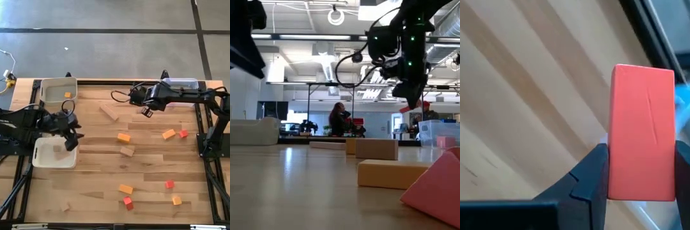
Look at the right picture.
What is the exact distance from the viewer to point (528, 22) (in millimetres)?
201

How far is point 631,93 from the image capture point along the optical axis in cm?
9.9

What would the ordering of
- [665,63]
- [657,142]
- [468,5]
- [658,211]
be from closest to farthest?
[657,142] → [468,5] → [665,63] → [658,211]

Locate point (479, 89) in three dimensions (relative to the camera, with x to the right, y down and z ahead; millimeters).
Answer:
(-71, -19, 189)

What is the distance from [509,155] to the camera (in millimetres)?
204

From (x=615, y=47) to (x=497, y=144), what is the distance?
0.149 meters

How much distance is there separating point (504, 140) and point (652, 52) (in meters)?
0.183

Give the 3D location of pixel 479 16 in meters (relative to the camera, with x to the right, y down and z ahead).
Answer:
(-0.069, -0.072, 0.184)

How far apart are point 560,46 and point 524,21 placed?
0.035 metres

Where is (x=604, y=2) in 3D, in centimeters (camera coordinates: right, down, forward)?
(3.1, -11.5, 23.4)

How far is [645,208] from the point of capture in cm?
29.0

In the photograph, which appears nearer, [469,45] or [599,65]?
[469,45]

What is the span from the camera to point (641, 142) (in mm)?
94

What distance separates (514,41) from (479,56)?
29 mm

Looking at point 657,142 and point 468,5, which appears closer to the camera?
point 657,142

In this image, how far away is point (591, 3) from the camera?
0.226m

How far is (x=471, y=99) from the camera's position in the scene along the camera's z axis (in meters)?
0.187

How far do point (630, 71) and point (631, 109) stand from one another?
0.018m

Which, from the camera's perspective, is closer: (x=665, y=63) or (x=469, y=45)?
(x=469, y=45)

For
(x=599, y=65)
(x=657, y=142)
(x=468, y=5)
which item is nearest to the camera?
(x=657, y=142)

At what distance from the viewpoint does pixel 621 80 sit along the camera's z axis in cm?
10.1

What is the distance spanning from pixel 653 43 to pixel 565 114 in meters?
0.127

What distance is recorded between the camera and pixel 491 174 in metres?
0.199
